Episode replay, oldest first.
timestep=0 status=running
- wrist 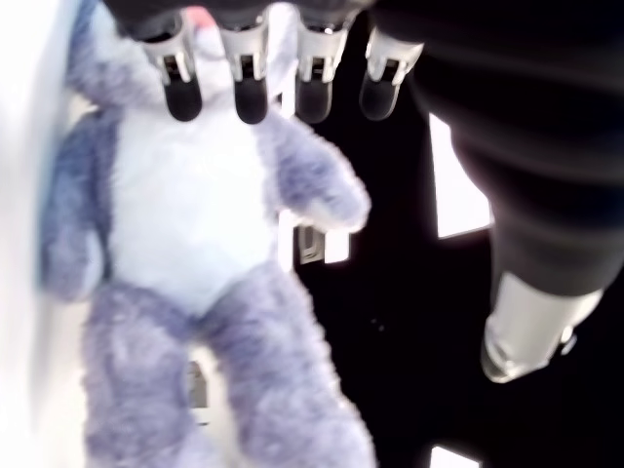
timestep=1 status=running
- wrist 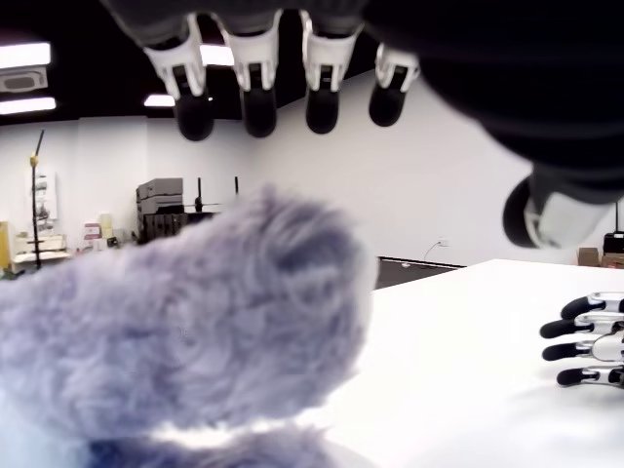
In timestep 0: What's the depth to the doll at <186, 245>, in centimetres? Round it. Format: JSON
{"answer_cm": 13}

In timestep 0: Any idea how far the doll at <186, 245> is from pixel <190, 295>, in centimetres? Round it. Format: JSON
{"answer_cm": 2}

